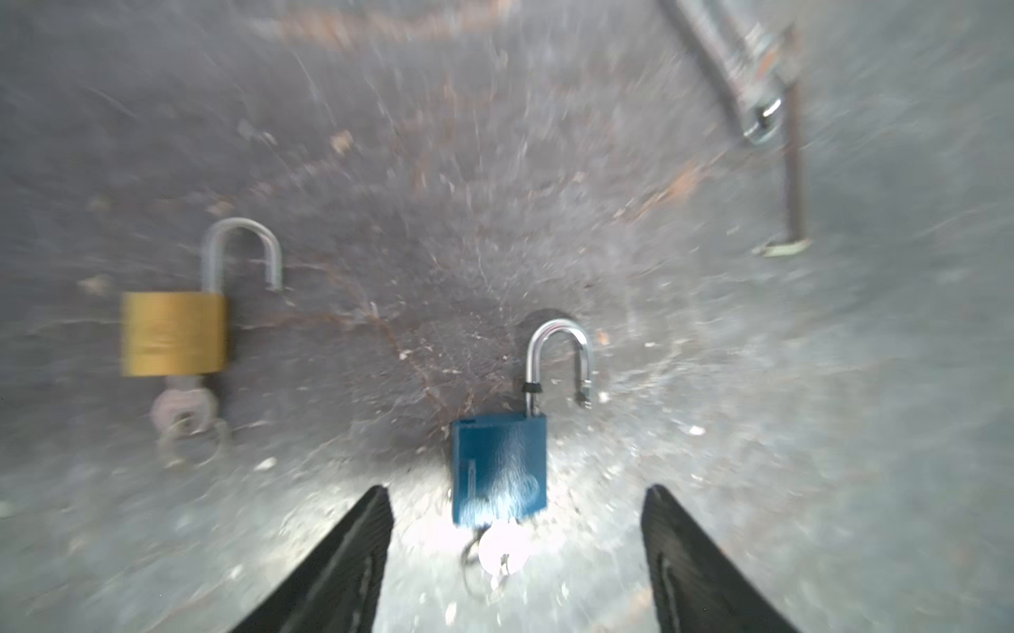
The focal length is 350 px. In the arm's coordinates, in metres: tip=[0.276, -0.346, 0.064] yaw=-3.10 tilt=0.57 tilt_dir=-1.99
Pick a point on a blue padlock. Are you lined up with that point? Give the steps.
Blue padlock: pixel (499, 466)
Spot straight below the gripper: (480, 456)
Error right in the picture ≈ 0.008 m
Error up in the picture ≈ -0.004 m
Picture right, in the arm's axes = (cos(yaw), sin(yaw)) = (cos(-3.10), sin(-3.10)) = (-0.999, -0.042)
Picture up, in the arm's axes = (-sin(yaw), cos(yaw)) = (0.042, -0.999)
Move = error right × picture right + error up × picture up = 0.008 × (-0.999, -0.042) + (-0.004) × (0.042, -0.999) = (-0.008, 0.004) m
Goal = tip + move = (0.276, -0.346) + (-0.008, 0.004) = (0.268, -0.342) m
Length of the move = √((-0.008)² + 0.004²) = 0.009 m
Lined up (within 0.02 m)? 0.009 < 0.02, so yes
